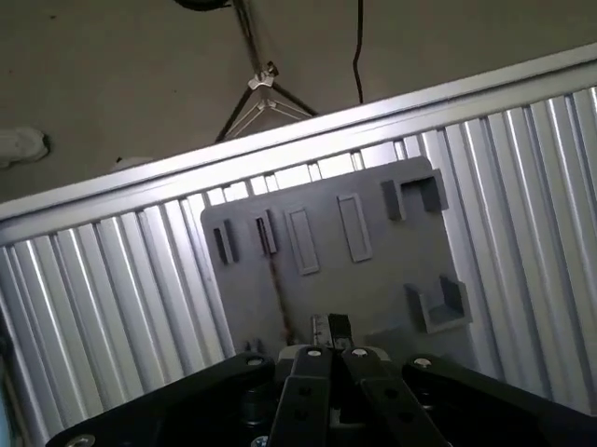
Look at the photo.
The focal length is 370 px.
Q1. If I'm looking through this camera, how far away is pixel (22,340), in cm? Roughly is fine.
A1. ~33 cm.

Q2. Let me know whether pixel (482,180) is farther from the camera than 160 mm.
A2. Yep.

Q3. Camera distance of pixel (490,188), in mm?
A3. ~330 mm.

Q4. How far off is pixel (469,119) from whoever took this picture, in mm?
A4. ~329 mm.

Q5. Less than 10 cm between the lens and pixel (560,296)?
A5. Nope.

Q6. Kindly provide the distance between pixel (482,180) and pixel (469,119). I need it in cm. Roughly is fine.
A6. ~6 cm.

